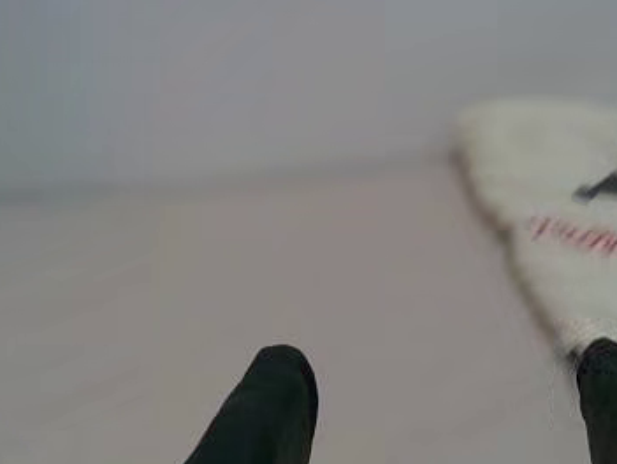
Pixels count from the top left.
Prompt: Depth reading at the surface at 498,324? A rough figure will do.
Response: About 58 cm.

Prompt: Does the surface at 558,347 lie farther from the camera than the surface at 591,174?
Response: Nope.

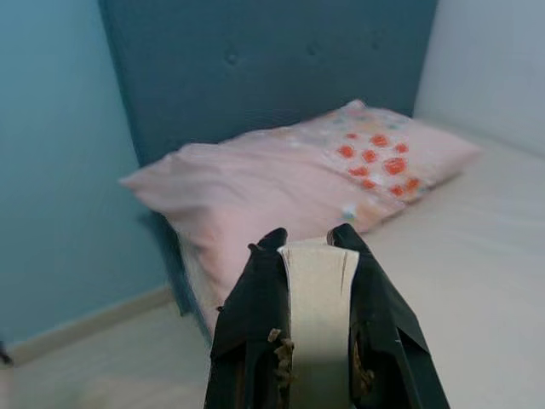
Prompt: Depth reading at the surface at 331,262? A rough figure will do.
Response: About 8 cm.

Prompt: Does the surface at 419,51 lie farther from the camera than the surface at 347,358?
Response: Yep.

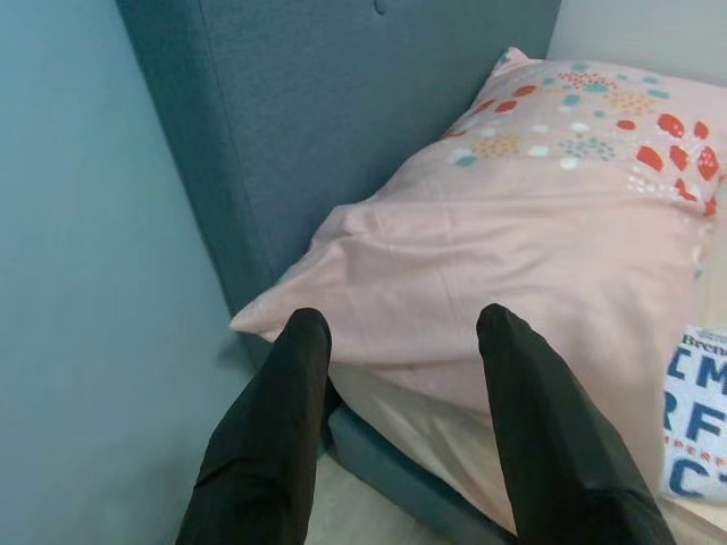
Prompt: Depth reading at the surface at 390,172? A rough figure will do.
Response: About 59 cm.

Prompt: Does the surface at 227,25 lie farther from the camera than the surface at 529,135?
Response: Nope.

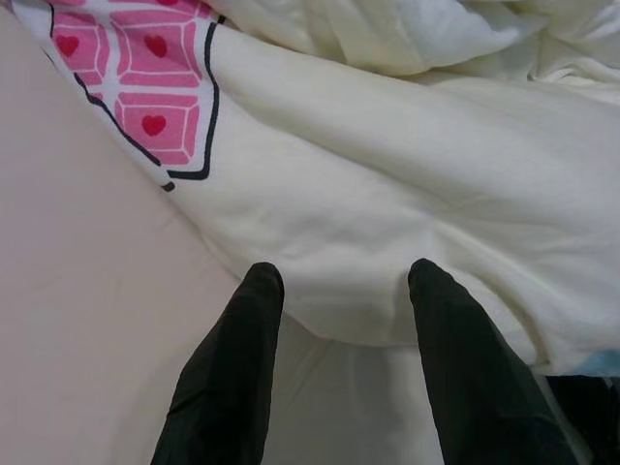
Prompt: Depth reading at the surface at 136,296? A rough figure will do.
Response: About 22 cm.

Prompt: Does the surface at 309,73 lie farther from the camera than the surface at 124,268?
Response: Nope.

